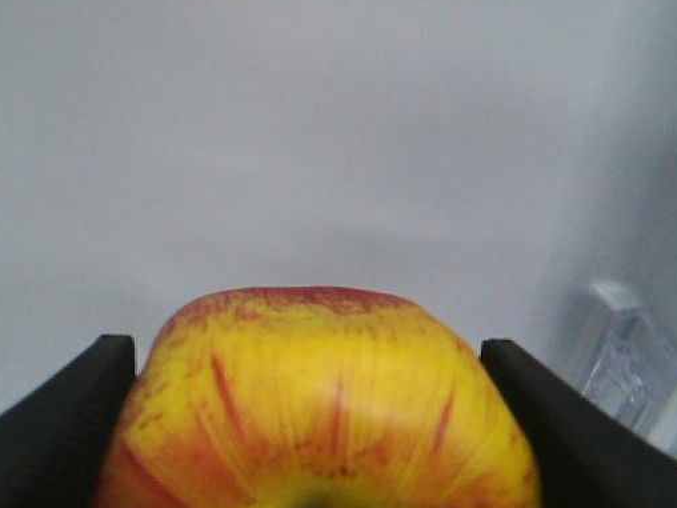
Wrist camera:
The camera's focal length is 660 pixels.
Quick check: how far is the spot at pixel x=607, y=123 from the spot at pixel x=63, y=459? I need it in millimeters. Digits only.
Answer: 165
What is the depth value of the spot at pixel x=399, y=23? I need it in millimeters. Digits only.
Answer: 174
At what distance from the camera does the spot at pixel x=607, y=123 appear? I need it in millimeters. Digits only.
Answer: 189
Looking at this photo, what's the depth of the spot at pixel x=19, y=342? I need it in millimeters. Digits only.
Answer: 217
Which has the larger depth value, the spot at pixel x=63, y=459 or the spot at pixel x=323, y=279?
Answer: spot at pixel x=323, y=279
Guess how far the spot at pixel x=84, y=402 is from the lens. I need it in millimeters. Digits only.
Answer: 91
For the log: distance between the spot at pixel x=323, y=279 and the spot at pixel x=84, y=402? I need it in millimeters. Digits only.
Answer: 122
